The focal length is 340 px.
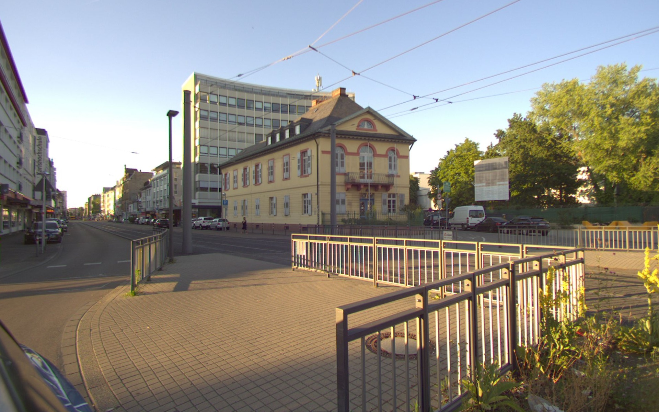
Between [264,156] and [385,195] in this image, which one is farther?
[264,156]

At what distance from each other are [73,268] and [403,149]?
95.0 ft

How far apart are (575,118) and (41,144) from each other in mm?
83356

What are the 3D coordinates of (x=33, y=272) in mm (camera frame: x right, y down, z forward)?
(-8657, 1962, 10189)

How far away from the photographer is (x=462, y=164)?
7029 centimetres

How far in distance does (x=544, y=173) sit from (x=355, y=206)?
37.2 metres

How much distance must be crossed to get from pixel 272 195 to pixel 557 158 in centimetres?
4688

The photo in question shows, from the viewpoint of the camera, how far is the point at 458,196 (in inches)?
2810

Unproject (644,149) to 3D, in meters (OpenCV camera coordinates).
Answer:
(45.20, -7.58, 48.32)

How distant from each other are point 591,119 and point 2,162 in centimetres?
6508

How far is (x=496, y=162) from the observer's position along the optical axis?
49.9m

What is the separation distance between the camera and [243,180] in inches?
1775

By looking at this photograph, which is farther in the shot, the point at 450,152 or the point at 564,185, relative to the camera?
the point at 450,152

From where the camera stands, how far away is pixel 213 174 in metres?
70.3

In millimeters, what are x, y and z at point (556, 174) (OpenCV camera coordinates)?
(34660, -4417, 51025)

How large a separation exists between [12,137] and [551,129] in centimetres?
7417

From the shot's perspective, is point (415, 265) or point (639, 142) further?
point (639, 142)

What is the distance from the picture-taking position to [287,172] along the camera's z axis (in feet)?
117

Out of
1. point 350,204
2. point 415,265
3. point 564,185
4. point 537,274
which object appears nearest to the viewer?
point 537,274

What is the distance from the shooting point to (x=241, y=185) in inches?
1795

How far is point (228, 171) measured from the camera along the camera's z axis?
49.5 metres

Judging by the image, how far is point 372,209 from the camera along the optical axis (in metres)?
33.0

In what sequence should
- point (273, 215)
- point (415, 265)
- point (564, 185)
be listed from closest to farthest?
point (415, 265) → point (273, 215) → point (564, 185)
